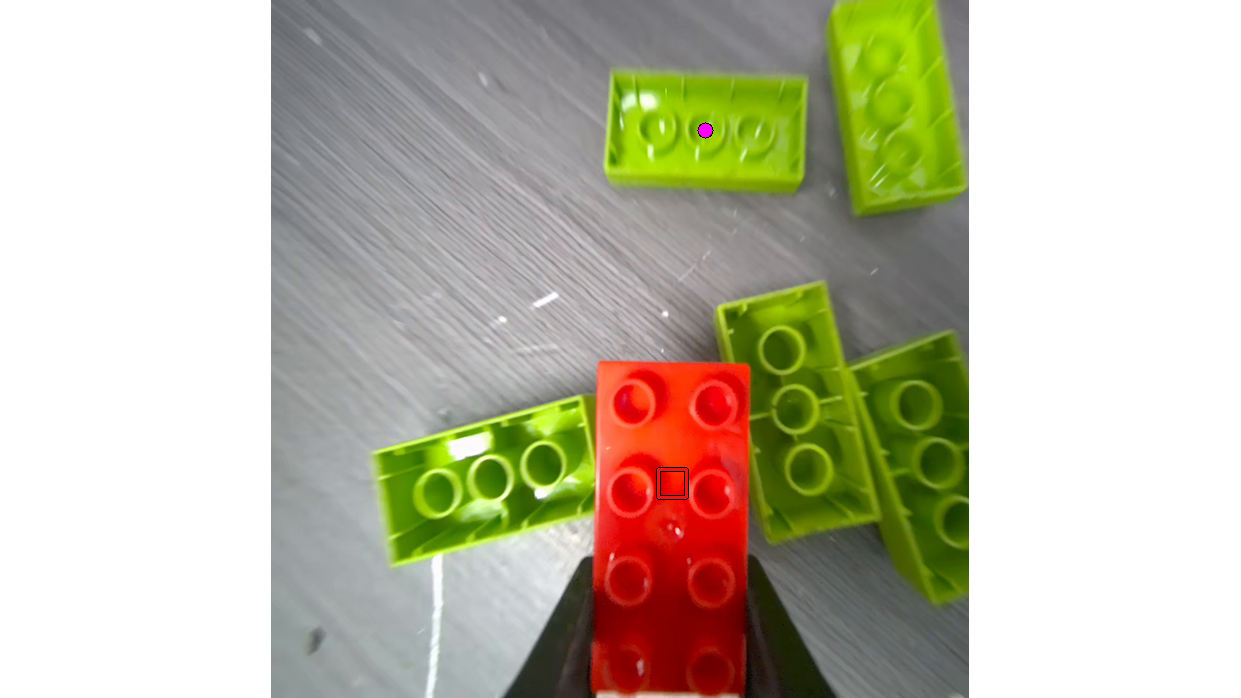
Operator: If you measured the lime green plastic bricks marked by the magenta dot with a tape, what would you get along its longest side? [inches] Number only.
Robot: 2.5
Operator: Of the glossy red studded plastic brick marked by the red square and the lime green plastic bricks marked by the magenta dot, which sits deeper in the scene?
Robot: lime green plastic bricks
